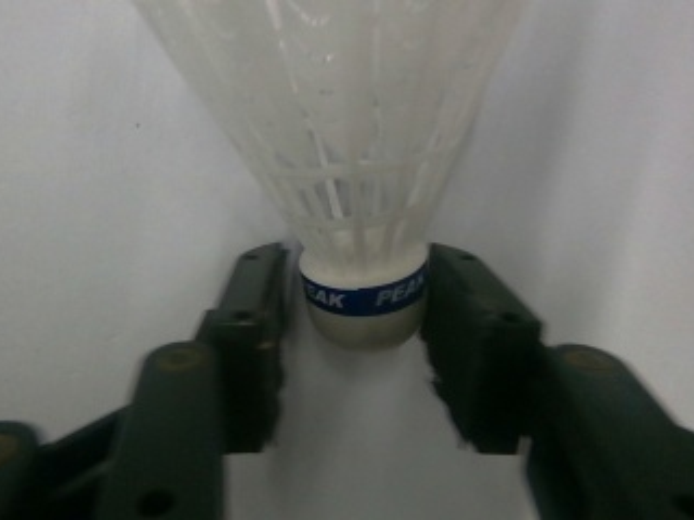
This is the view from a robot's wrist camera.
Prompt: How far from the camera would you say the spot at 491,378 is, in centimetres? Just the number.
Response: 7.3

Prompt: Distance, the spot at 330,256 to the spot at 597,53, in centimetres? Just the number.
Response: 8.6

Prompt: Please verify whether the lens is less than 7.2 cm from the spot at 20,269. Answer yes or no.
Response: no

